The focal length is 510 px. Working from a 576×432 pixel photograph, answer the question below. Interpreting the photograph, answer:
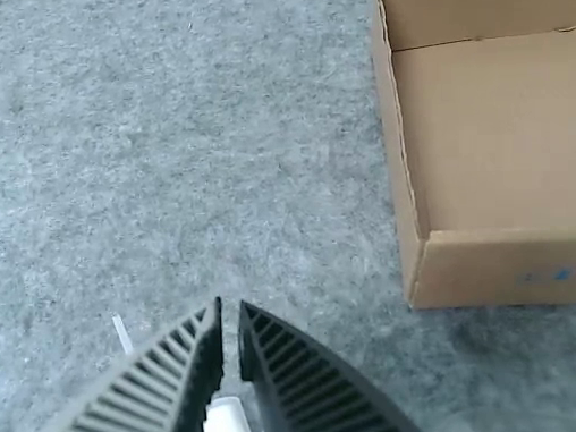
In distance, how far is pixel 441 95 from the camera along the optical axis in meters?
0.27

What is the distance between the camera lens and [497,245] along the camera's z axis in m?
0.16

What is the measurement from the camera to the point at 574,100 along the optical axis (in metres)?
0.25

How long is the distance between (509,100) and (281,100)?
0.12 metres

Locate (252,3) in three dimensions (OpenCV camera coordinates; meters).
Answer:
(-0.023, -0.135, 0.332)

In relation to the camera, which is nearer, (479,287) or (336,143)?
(479,287)

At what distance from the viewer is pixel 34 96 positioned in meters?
0.32

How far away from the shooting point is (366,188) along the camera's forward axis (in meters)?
0.24

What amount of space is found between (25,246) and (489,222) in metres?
0.22

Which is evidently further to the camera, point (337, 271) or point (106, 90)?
point (106, 90)

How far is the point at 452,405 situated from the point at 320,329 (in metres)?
0.06

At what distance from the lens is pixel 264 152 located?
26.0 cm

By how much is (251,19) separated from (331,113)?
9.6cm

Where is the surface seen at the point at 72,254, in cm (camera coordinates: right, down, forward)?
(-10.5, 1.9, 24.7)

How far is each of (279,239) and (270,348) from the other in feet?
0.41

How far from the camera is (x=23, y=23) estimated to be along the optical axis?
1.178ft

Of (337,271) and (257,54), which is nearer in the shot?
(337,271)

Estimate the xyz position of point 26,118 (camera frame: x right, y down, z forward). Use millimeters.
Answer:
(-157, -59, 307)

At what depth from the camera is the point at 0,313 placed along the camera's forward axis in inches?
9.36

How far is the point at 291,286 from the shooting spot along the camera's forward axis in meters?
0.22

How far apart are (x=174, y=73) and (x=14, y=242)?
0.429ft
